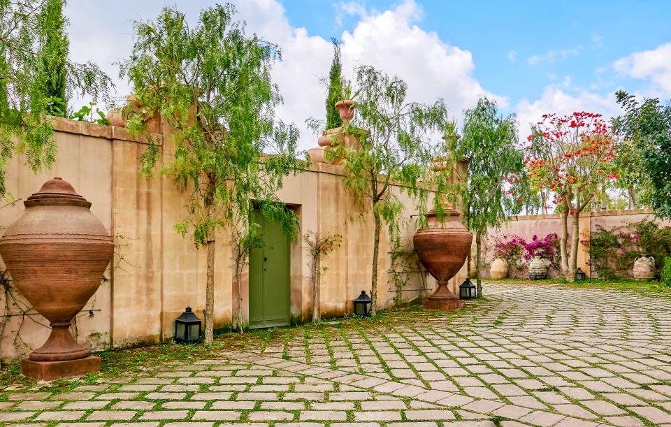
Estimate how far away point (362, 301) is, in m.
7.980
